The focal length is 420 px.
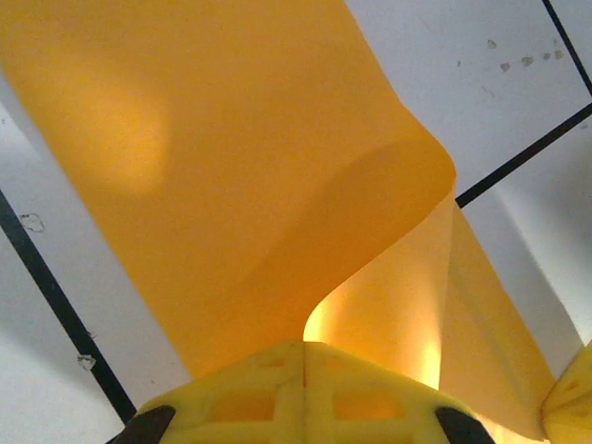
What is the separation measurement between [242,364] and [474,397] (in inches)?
3.56

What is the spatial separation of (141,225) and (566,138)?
0.156m

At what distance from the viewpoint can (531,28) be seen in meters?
0.159

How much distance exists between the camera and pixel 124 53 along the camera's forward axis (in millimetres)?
109

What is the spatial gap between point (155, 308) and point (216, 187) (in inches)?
1.38

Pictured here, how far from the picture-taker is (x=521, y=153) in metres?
0.150

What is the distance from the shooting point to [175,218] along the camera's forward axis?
10.9 cm

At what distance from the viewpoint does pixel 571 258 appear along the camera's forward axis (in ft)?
0.503

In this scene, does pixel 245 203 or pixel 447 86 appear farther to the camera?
pixel 447 86

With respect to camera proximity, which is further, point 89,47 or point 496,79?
point 496,79

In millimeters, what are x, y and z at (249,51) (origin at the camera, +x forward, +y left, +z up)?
(120, 14, 50)

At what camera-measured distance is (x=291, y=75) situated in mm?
124

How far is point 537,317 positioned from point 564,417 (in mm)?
31

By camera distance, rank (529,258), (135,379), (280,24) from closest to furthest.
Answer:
(135,379)
(280,24)
(529,258)

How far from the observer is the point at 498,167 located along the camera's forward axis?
0.146 metres

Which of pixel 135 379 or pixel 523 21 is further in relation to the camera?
pixel 523 21

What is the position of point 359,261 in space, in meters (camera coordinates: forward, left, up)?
(0.125, -0.019, -0.012)

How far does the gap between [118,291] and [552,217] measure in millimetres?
148

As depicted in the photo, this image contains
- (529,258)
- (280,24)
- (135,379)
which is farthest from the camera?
(529,258)

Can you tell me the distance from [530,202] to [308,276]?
0.293 feet

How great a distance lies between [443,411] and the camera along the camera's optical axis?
6.4 centimetres

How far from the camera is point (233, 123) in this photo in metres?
0.116

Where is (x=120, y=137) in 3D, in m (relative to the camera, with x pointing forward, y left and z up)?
(0.106, 0.045, 0.022)
